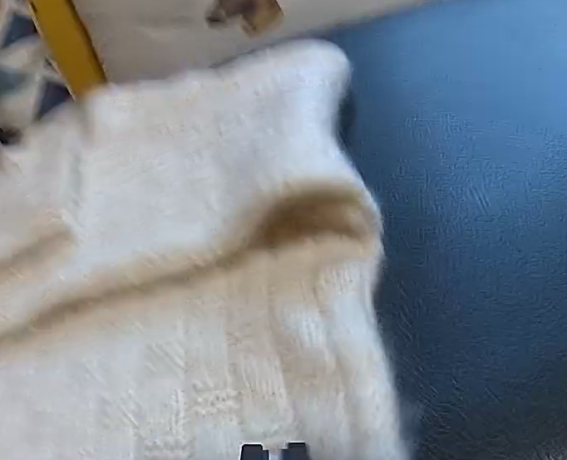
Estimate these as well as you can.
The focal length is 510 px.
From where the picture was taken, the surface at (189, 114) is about 26 cm away.
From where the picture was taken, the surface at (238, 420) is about 14 cm away.
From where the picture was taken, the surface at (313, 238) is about 18 cm away.
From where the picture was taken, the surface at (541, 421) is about 12 cm away.
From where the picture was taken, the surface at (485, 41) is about 28 cm away.
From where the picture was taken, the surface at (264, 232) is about 19 cm away.
